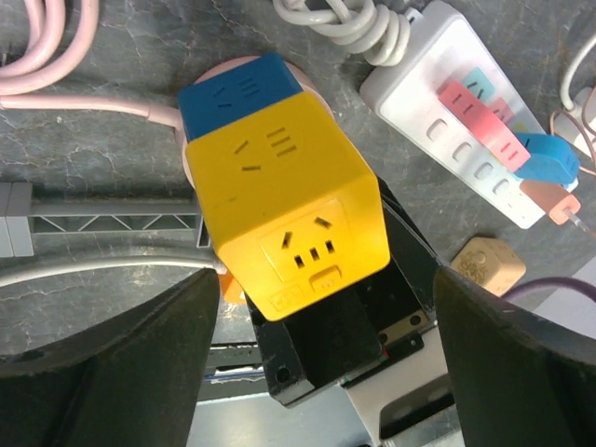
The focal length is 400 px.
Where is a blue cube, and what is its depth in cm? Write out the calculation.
Location: (217, 101)
Opposite edges: (182, 117), (289, 70)
Size in pixels = √((289 - 182)² + (117 - 70)²) = 117 px
Actual size ≈ 5.7 cm
Depth = focal length · actual size / size in pixels = 400 · 5.7 / 117 = 19.5 cm
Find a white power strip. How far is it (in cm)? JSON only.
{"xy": [447, 56], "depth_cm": 25.7}
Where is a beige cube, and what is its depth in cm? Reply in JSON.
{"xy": [486, 261], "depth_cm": 47.3}
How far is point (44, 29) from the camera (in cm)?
18.3
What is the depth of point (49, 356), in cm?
7.3
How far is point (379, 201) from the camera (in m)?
0.143
